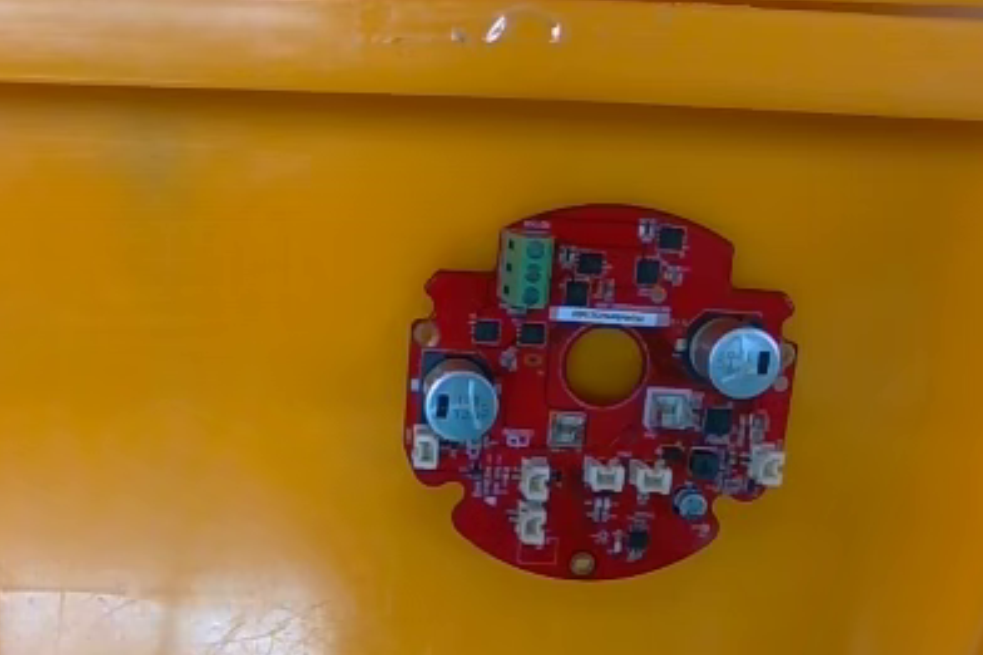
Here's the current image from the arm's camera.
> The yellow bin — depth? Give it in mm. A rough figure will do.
roughly 150 mm
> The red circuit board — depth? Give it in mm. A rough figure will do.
roughly 235 mm
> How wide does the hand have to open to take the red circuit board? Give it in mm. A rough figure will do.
roughly 90 mm
